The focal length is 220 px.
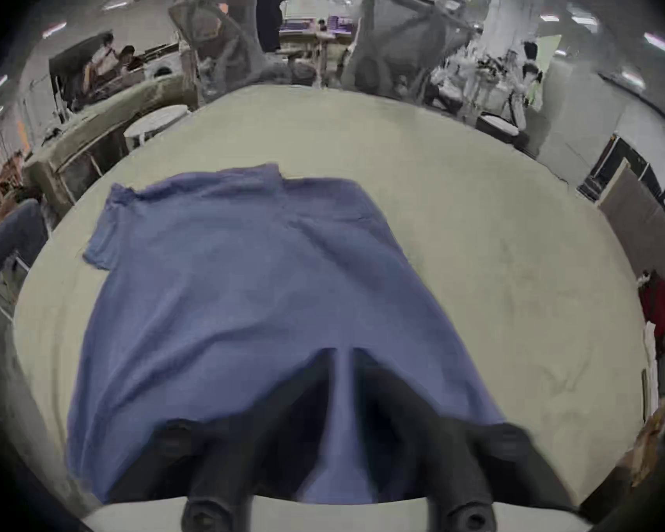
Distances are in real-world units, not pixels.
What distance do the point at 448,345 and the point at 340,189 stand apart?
0.742 feet

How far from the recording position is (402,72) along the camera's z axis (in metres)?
0.686

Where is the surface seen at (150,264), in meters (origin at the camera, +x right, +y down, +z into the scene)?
(-0.212, 0.001, 0.203)

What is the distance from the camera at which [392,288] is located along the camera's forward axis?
20.7 cm

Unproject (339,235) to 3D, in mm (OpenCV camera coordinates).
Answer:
(7, -33, 241)

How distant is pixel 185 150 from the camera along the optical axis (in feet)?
1.191

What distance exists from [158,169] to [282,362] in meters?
0.429

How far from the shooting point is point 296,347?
0.173 m

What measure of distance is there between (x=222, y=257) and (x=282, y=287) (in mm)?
78

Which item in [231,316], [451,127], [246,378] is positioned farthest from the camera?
[451,127]

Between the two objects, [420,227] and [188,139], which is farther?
[188,139]

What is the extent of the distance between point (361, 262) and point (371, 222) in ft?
0.203

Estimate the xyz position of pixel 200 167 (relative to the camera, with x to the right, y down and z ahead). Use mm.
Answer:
(-236, -172, 324)

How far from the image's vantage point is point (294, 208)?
0.261 meters

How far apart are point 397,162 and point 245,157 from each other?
0.914 feet

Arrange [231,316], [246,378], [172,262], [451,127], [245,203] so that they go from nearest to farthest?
1. [246,378]
2. [231,316]
3. [172,262]
4. [245,203]
5. [451,127]

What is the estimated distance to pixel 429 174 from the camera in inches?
14.31

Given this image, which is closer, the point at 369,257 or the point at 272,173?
the point at 369,257

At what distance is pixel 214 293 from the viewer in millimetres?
193

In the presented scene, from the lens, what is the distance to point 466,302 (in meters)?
0.219

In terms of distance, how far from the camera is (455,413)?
13.0 cm

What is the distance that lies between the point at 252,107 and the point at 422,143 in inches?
19.38

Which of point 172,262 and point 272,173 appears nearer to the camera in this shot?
point 172,262
